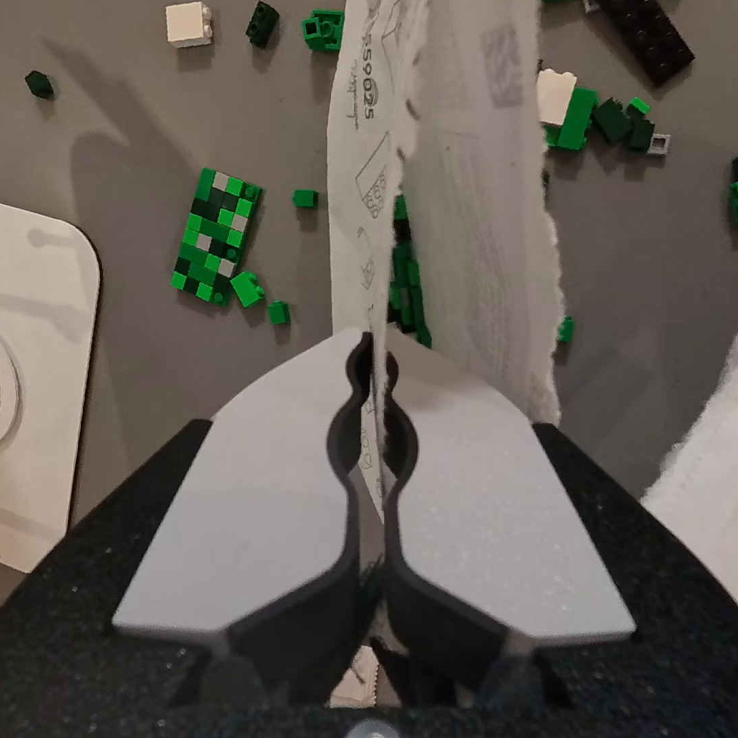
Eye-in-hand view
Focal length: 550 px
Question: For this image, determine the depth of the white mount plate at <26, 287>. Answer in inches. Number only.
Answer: 12.6

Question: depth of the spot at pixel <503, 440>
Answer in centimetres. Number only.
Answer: 9.2

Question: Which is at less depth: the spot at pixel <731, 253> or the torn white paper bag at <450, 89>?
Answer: torn white paper bag at <450, 89>

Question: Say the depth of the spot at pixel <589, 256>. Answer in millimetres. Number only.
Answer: 249

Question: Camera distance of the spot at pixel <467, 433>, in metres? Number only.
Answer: 0.094

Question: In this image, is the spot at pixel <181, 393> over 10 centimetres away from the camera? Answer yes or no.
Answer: Yes

